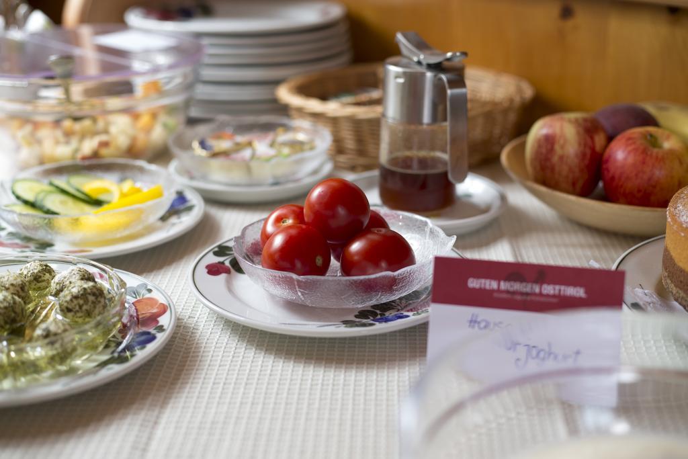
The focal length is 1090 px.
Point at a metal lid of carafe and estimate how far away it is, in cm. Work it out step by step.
Location: (418, 81)
Edge pixels: (406, 122), (428, 45)
Span in the image = sqrt((428 - 406)^2 + (122 - 45)^2) = 80 px
Actual span ≈ 7.5 cm
Distance = focal length * actual span / span in the image = 1090 * 7.5 / 80 = 102.2 cm
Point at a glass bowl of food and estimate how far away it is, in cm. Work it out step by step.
Location: (349, 285)
Edge pixels: (250, 277), (451, 251)
Span in the image = sqrt((451 - 250)^2 + (277 - 251)^2) = 203 px
Actual span ≈ 15.9 cm
Distance = focal length * actual span / span in the image = 1090 * 15.9 / 203 = 85.4 cm
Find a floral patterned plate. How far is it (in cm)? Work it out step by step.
Location: (289, 315)
Edge pixels: (193, 284), (424, 321)
Span in the image = sqrt((424 - 193)^2 + (321 - 284)^2) = 234 px
Actual span ≈ 18.5 cm
Distance = focal length * actual span / span in the image = 1090 * 18.5 / 234 = 86.2 cm
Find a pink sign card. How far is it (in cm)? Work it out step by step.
Location: (524, 315)
Edge pixels: (431, 311), (619, 320)
Span in the image = sqrt((619 - 431)^2 + (320 - 311)^2) = 188 px
Actual span ≈ 13.0 cm
Distance = focal length * actual span / span in the image = 1090 * 13.0 / 188 = 75.4 cm
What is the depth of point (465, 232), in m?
1.047
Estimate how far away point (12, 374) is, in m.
0.762
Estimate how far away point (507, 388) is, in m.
0.701
